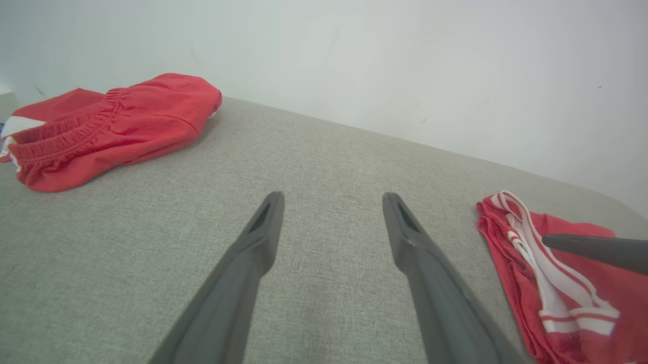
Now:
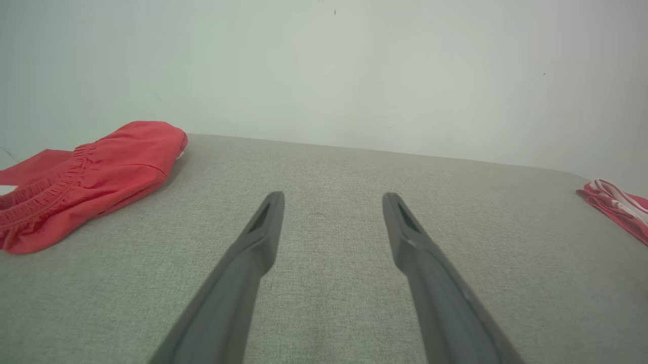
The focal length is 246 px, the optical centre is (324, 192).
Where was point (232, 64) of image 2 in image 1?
[273, 29]
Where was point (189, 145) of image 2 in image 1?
[222, 106]
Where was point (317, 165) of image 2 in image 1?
[352, 146]
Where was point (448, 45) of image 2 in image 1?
[506, 39]
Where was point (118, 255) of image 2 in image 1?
[141, 208]
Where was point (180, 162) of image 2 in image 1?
[211, 122]
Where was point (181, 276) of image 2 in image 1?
[205, 240]
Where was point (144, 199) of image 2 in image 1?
[172, 155]
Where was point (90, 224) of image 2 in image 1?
[116, 171]
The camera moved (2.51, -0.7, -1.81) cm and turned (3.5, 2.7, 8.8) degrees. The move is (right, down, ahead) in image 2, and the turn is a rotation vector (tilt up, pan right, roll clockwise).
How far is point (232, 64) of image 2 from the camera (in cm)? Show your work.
In image 1: (273, 29)
Lens distortion: small
Without the rotation = (273, 29) rotated by (-3.5, -2.7, -8.8) degrees = (240, 58)
Parallax in x = 240 - 232 = 8 px, too small to triangulate
Estimated depth ~ 56.1 cm
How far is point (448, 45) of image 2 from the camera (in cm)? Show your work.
In image 1: (506, 39)
Lens distortion: too large to triangulate
Estimated depth ~ 56.7 cm
